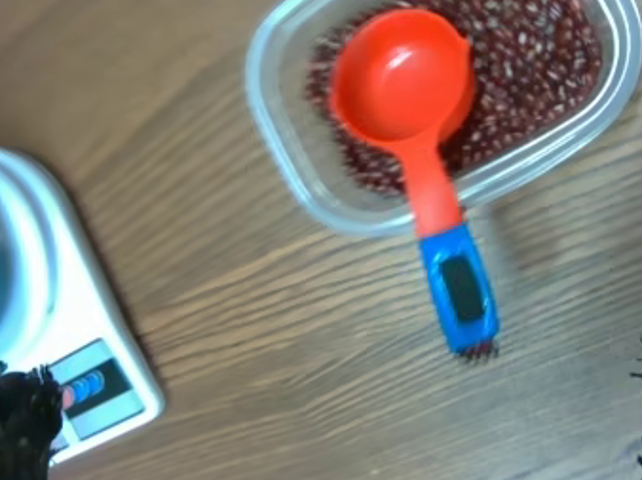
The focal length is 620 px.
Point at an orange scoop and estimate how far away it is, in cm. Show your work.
Location: (401, 71)
Endpoints: (334, 115), (457, 126)
Span in the image = √((457 − 334)² + (126 − 115)²) = 123 px
Actual span ≈ 5.8 cm
Distance = focal length × actual span / span in the image = 620 × 5.8 / 123 = 29.2 cm
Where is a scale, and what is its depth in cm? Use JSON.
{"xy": [59, 332], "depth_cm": 39.7}
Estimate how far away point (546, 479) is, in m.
0.323
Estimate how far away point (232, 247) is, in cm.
37.6
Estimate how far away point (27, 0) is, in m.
0.414
